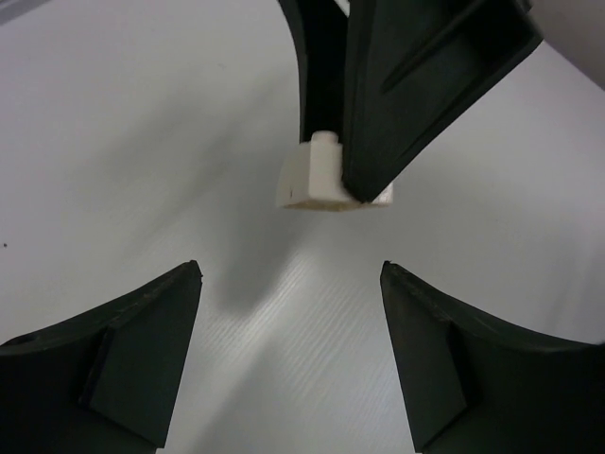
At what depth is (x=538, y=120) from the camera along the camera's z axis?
1.510 feet

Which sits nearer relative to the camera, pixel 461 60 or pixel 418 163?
pixel 461 60

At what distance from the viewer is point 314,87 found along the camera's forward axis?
0.17 meters

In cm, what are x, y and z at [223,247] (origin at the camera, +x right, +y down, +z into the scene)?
(-6.7, 1.6, 30.1)

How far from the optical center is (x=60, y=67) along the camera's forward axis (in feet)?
1.04

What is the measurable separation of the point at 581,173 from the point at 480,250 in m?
0.20

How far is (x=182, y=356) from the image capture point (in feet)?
0.43

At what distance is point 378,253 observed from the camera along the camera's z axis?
33.8cm

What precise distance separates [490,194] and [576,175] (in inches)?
5.54

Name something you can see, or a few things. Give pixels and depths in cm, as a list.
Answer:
- cream-white brick (317, 180): 12.3 cm

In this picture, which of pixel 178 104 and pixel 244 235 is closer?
pixel 244 235

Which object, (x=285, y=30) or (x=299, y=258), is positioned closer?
(x=299, y=258)

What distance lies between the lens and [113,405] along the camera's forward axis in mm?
84

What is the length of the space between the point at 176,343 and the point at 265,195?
0.701 feet

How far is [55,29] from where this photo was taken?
32.7 cm

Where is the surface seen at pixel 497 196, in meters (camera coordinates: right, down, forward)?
(0.208, -0.034, 0.400)

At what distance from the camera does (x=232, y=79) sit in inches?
14.09

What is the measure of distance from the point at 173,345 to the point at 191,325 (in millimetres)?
20
